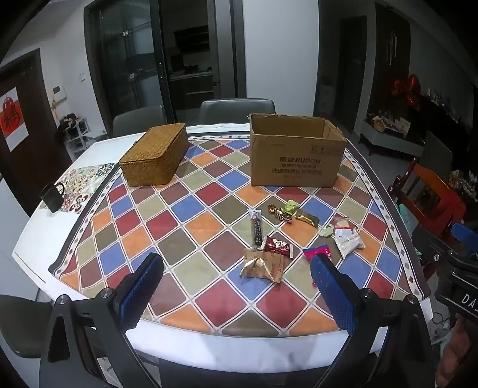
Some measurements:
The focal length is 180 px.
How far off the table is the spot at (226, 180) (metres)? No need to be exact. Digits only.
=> 0.00
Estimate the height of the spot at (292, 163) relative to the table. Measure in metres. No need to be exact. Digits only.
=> 0.08
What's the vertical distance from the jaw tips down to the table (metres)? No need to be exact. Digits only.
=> 0.20
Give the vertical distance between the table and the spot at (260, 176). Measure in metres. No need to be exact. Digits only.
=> 0.04
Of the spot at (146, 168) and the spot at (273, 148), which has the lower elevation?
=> spot at (146, 168)
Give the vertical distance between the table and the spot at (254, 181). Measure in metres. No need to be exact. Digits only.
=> 0.02
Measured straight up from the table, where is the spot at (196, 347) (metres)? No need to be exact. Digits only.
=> 0.00
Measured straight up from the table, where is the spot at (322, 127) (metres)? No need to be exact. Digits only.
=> 0.12
